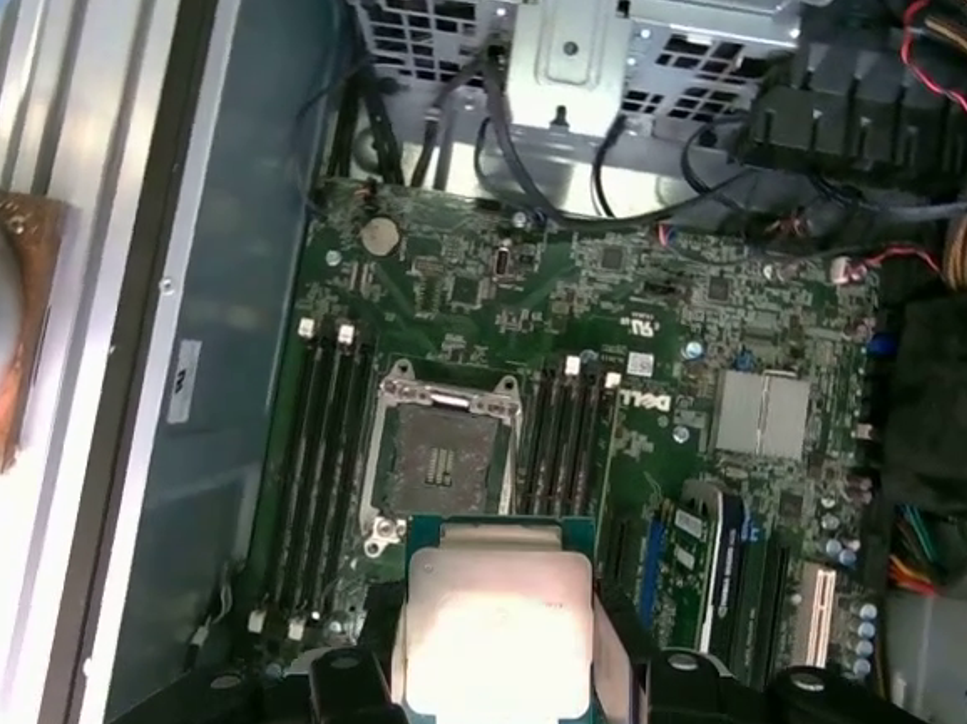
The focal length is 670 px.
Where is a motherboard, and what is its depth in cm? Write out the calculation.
Location: (649, 383)
Opposite edges: (276, 416), (855, 450)
Span in pixels = sqrt((855 - 276)**2 + (450 - 416)**2) = 580 px
Actual span ~ 30.2 cm
Depth = focal length * actual span / span in pixels = 670 * 30.2 / 580 = 34.9 cm
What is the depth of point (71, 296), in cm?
37.6
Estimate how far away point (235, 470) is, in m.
0.309
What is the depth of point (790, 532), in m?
0.340
